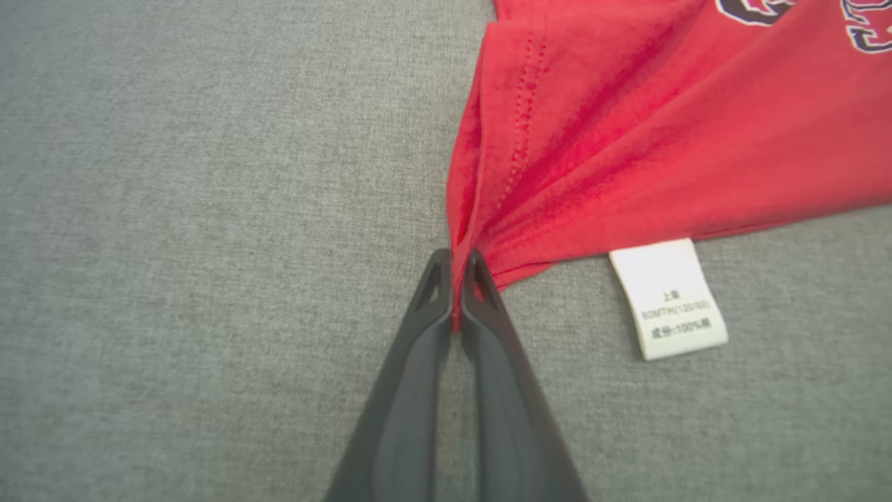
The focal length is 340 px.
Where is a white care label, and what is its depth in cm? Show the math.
Pixel: (668, 300)
Opposite edges: (651, 245), (688, 352)
Size in pixels = sqrt((688 - 651)**2 + (352 - 245)**2) = 113 px
True size ~ 3.2 cm
Distance from the camera = focal length * true size / size in pixels = 340 * 3.2 / 113 = 9.6 cm
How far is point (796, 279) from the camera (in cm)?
10.2
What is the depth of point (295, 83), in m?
0.132
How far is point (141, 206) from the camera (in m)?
0.108
